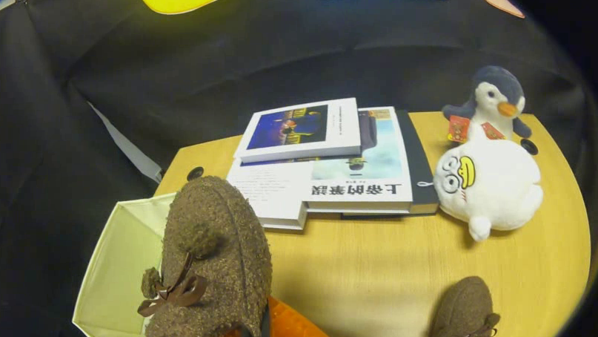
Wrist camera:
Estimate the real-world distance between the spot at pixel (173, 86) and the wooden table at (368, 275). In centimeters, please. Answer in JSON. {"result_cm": 75.9}
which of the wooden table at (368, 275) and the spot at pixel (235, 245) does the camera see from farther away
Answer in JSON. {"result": "wooden table at (368, 275)"}
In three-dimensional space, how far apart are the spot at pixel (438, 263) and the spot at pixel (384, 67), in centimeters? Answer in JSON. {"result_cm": 51.8}
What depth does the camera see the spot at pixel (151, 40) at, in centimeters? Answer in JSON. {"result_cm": 52.2}
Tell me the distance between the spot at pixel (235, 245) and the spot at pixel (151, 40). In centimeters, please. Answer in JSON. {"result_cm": 74.0}
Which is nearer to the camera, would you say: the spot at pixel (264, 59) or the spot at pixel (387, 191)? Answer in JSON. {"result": "spot at pixel (387, 191)"}
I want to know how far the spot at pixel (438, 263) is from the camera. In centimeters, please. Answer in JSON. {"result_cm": 30.4}
